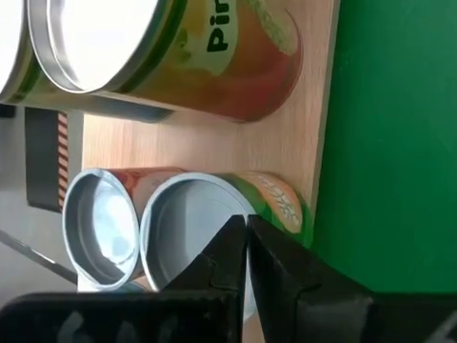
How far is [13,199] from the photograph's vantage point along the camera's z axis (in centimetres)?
191.8

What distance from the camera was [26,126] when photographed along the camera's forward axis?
6.224 ft

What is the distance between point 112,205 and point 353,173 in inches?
5.39

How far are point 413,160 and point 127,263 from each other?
0.529ft

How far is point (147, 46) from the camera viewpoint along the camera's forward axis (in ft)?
0.265

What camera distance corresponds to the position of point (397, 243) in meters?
0.169

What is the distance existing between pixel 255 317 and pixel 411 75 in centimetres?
15.3

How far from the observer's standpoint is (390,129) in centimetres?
16.9

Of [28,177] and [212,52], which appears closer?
[212,52]

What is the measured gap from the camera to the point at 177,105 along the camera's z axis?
0.118 metres

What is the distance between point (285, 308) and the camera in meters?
0.065

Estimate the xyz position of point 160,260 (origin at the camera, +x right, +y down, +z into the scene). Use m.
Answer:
(-0.031, 0.041, 0.140)

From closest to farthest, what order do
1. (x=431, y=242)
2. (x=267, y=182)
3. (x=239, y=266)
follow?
(x=239, y=266), (x=267, y=182), (x=431, y=242)

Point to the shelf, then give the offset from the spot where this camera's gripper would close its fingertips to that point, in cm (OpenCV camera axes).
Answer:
(302,152), offset (3.0, -3.0, 4.6)

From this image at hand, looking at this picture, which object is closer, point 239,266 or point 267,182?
point 239,266

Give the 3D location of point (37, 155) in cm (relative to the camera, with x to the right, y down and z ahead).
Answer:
(-117.4, -9.6, 184.6)

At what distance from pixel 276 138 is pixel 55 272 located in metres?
1.941

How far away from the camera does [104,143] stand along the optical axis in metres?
0.238
